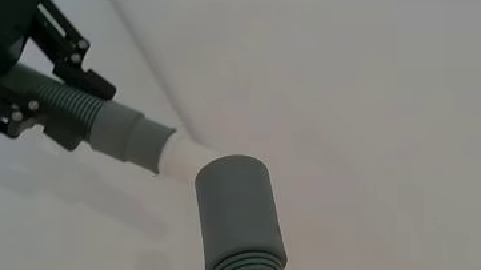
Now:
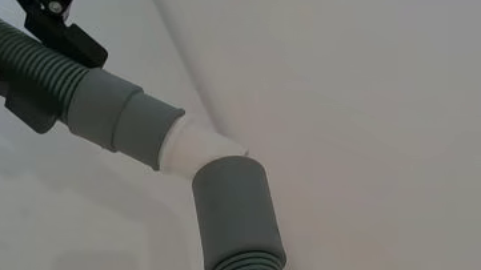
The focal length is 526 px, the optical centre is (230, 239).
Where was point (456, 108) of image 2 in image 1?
[368, 125]
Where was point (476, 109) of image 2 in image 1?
[383, 124]
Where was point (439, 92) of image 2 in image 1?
[353, 114]
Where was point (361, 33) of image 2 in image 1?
[288, 74]
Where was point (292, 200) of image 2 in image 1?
hidden
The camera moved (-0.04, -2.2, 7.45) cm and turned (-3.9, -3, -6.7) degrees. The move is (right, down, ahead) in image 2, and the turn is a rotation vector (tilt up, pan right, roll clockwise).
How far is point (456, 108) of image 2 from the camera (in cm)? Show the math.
In image 1: (368, 125)
Lens distortion: small
With the camera's turn undone = (368, 125) rotated by (3.9, 3, 6.7) degrees = (415, 104)
Shift in x = 415 - 456 = -41 px
Pixels from centre = 415 - 230 = 185 px
Depth = (focal length × move right - pixels from centre × move ahead) / shift = (526 × (-0.04) - 185 × 7.45) / (-41) = (-21.04 - 1378.25) / (-41) = -1399.29 / (-41) = 34.1 cm
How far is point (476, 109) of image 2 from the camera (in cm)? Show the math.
In image 1: (383, 124)
Lens distortion: small
With the camera's turn undone = (383, 124) rotated by (3.9, 3, 6.7) degrees = (431, 105)
Shift in x = 431 - 476 = -45 px
Pixels from centre = 431 - 230 = 201 px
Depth = (focal length × move right - pixels from centre × move ahead) / shift = (526 × (-0.04) - 201 × 7.45) / (-45) = (-21.04 - 1497.45) / (-45) = -1518.49 / (-45) = 33.7 cm
